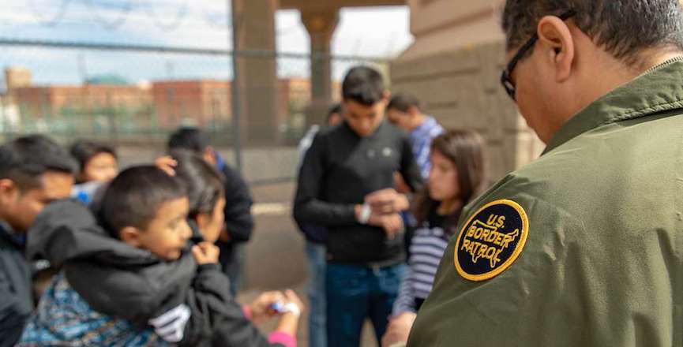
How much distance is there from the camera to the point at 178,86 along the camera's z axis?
875 cm

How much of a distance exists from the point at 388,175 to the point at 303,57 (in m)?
2.93

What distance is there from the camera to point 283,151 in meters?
6.93

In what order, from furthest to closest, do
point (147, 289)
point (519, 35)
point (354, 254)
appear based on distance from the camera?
1. point (354, 254)
2. point (147, 289)
3. point (519, 35)

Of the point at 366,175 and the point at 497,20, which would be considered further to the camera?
the point at 366,175

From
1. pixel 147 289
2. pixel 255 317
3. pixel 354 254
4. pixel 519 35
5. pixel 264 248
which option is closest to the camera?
pixel 519 35

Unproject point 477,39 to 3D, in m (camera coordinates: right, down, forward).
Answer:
(0.98, -0.97, 3.62)

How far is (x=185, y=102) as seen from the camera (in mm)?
9133

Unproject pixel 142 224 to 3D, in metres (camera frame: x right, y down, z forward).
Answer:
(-0.61, 0.16, 1.53)

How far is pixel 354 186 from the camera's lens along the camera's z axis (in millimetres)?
2645

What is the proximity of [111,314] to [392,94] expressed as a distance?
373 centimetres

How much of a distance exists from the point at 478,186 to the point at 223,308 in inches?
47.2

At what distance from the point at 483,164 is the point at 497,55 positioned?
1397 millimetres

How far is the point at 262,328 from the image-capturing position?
13.9ft

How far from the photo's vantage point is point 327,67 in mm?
7711

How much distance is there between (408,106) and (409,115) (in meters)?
0.08

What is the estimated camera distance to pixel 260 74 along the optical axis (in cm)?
1162

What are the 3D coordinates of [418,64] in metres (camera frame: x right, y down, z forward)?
(0.66, -0.93, 4.27)

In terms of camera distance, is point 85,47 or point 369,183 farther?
point 85,47

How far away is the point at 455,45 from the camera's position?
3861 millimetres

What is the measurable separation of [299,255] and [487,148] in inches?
118

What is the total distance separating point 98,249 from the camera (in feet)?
4.60
